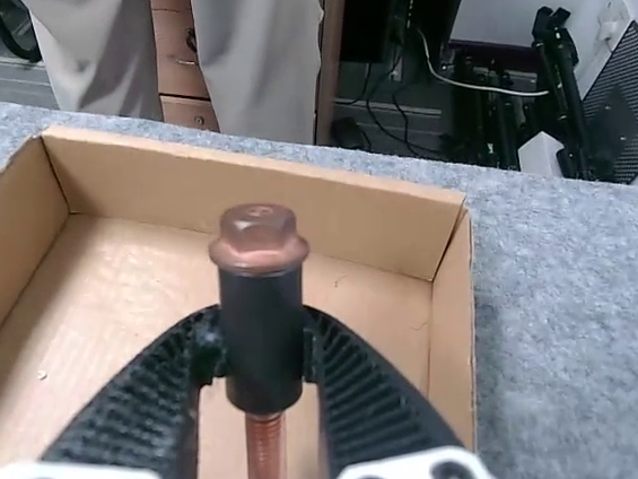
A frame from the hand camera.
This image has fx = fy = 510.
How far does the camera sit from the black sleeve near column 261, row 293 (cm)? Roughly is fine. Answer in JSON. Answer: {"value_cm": 11}
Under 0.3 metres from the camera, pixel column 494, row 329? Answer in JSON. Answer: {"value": true}
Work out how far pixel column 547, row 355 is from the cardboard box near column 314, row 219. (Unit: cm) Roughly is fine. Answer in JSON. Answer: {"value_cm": 9}
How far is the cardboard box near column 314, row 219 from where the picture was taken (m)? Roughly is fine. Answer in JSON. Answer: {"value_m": 0.18}
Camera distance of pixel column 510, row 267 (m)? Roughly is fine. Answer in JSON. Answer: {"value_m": 0.19}
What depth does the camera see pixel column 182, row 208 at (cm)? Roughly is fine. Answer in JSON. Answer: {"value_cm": 19}
